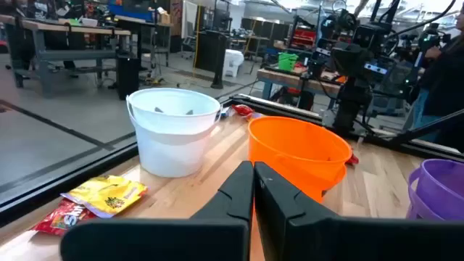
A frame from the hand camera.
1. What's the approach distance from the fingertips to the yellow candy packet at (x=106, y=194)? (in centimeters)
16.4 cm
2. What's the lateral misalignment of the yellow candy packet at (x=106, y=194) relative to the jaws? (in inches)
Left: 7.0 in
